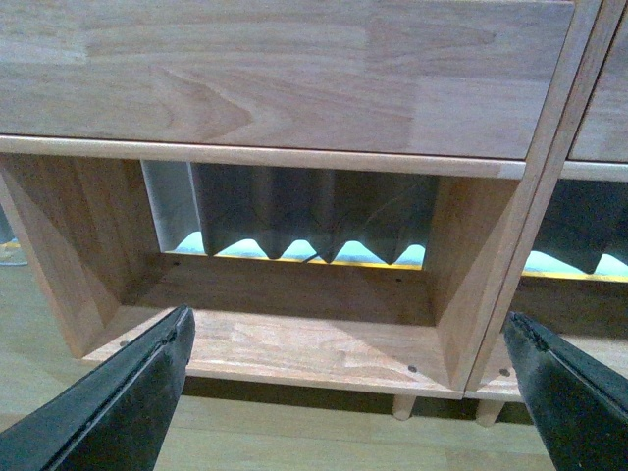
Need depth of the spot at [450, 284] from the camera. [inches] around 22.9 in
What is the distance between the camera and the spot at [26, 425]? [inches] around 2.4 in
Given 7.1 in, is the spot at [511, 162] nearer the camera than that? no
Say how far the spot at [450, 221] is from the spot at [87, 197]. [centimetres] around 53.9 cm
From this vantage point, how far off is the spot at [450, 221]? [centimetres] around 58.9 cm
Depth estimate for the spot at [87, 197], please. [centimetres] around 57.0 cm
